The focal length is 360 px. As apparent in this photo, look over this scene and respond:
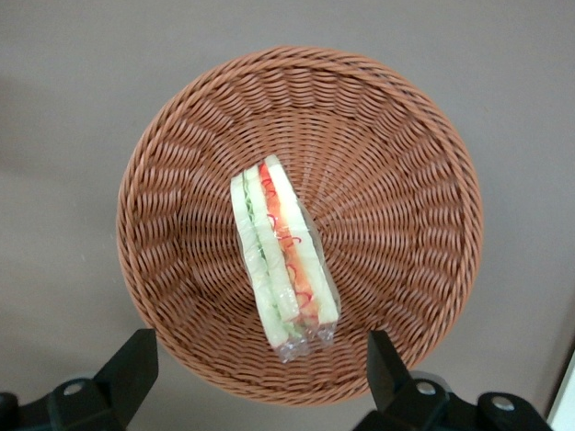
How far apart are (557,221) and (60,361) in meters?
0.508

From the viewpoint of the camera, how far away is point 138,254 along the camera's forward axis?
0.294 meters

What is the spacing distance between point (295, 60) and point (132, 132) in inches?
6.57

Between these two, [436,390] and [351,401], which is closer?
[436,390]

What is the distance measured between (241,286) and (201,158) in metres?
0.123

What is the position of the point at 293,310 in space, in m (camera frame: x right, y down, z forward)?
(0.003, 0.059, 0.220)

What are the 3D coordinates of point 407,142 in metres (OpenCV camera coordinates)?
(0.100, -0.061, 0.297)

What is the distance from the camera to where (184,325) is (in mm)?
311

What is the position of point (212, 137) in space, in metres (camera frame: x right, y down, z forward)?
(-0.065, -0.069, 0.315)

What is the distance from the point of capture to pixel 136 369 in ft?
0.421

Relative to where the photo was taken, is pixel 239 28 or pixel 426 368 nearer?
pixel 239 28

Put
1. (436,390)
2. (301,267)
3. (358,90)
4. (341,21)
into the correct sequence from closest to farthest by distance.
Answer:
(436,390) → (301,267) → (358,90) → (341,21)

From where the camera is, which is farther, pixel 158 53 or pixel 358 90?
pixel 158 53

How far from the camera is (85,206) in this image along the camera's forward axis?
0.338 metres

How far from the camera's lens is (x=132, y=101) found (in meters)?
0.325

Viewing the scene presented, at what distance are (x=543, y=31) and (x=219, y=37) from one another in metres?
0.285

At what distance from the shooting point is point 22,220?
0.341 meters

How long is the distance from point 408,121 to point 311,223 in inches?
4.39

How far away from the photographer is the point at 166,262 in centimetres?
31.8

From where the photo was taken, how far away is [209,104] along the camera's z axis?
28.4cm

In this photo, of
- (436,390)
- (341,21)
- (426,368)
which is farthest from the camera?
(426,368)

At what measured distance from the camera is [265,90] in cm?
29.2

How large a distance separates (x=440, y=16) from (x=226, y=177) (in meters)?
0.236
